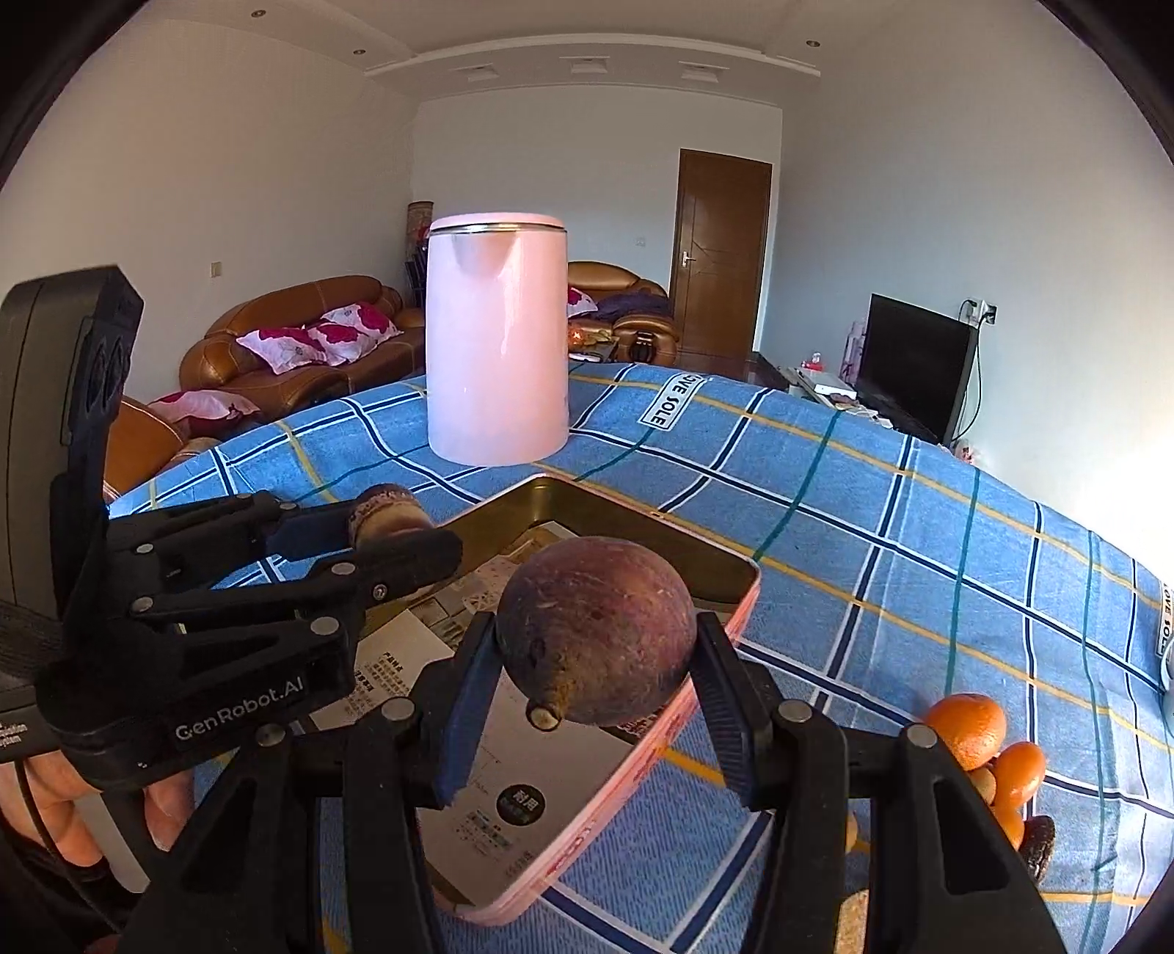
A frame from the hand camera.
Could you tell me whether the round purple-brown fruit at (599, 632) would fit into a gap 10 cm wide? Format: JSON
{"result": true}
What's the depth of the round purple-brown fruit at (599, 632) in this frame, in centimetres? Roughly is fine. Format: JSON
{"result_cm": 9}
